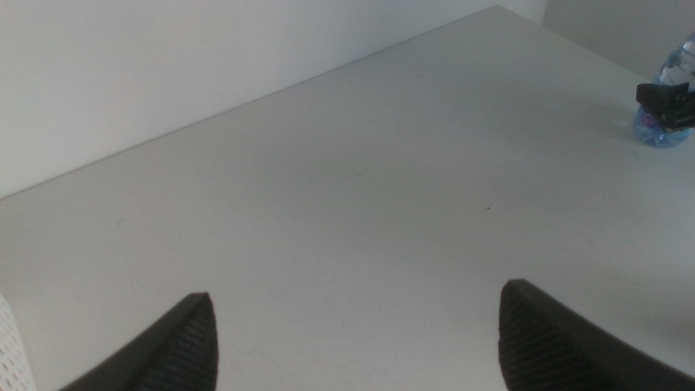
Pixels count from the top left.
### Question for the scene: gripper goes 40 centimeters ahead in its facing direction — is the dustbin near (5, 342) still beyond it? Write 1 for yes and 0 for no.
0

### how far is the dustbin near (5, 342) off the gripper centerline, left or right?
For the dustbin near (5, 342): 30.3 centimeters to the left.

